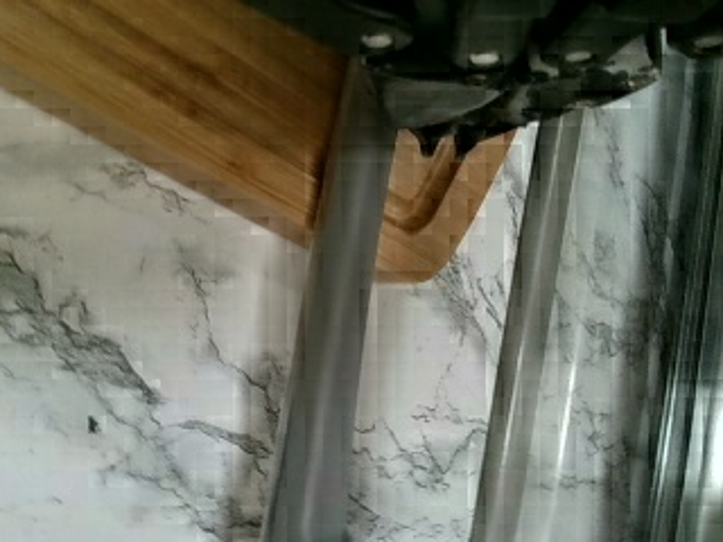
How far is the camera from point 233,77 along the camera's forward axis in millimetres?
184

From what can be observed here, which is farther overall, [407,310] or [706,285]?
[706,285]

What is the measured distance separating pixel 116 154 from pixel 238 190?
0.034 meters

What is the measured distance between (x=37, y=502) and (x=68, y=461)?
0.012 m

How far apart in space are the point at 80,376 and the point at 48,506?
0.110 ft

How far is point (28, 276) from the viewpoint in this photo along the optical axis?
17.1 centimetres

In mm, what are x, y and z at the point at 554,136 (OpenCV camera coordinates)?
(46, -32, 170)

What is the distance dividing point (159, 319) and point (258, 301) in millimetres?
31

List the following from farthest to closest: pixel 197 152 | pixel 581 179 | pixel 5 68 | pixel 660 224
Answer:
pixel 660 224
pixel 581 179
pixel 197 152
pixel 5 68

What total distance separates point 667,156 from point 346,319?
20.3 cm

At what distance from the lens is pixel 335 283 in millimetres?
183

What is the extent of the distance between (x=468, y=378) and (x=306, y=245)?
0.089 meters

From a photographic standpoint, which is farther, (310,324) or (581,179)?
(581,179)

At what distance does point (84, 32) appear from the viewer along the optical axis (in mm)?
161

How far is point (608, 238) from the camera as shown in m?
0.297

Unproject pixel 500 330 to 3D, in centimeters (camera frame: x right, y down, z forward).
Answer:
(5.3, 2.3, 27.2)

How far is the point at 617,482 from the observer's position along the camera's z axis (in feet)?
0.971

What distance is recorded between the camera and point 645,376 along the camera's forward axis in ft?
1.005

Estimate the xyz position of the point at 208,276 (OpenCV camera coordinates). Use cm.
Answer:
(-4.4, 0.2, 20.0)

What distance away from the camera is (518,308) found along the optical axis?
0.155 metres

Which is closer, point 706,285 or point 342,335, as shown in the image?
point 342,335

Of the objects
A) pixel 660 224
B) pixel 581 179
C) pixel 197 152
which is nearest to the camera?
pixel 197 152

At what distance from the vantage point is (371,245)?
190mm
